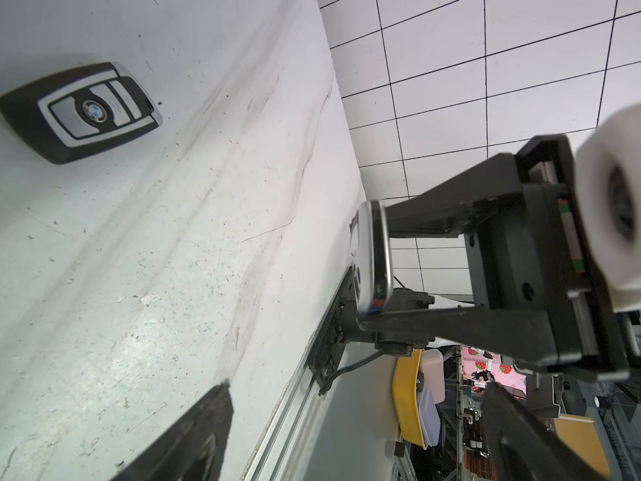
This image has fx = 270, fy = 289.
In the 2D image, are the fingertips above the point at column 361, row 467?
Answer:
Yes.
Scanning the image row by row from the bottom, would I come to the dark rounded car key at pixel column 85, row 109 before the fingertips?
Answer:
No.
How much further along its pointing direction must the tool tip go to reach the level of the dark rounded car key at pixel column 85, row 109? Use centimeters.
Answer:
Still 10 centimeters.
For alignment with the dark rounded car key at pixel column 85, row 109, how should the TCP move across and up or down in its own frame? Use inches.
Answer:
Move the gripper 6 inches to the left and 3 inches up.
